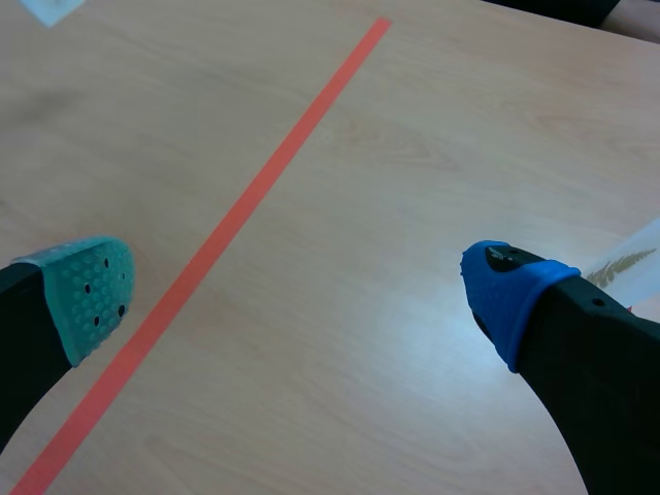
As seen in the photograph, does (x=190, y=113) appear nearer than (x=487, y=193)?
No

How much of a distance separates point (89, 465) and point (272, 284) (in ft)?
0.591

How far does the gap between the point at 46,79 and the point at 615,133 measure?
644 mm

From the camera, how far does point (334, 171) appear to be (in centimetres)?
40.0

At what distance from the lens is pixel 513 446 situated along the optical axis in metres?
0.283

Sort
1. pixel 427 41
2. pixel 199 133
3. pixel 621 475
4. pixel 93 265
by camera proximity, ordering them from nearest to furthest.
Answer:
1. pixel 621 475
2. pixel 93 265
3. pixel 199 133
4. pixel 427 41

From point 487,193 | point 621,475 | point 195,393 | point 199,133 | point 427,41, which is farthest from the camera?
point 427,41

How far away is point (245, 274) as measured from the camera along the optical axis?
345 mm

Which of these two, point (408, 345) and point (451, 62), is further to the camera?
point (451, 62)

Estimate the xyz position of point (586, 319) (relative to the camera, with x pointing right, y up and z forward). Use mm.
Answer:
(47, -14, 75)

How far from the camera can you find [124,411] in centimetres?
29.2

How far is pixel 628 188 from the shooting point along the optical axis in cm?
39.3

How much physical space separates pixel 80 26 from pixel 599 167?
2.111 feet

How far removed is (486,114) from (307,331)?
12.00 inches

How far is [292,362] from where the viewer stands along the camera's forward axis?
1.018 feet

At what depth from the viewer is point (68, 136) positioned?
0.423 m

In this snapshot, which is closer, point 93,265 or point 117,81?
point 93,265

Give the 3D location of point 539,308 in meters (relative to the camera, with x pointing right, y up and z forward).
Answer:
(0.045, -0.014, 0.088)

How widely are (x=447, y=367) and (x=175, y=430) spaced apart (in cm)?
20.5

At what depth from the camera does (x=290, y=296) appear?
0.337m

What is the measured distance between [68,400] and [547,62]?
1.953 ft

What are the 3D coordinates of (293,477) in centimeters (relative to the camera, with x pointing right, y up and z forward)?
(-2.9, -15.9, 27.3)

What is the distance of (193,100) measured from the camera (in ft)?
1.471
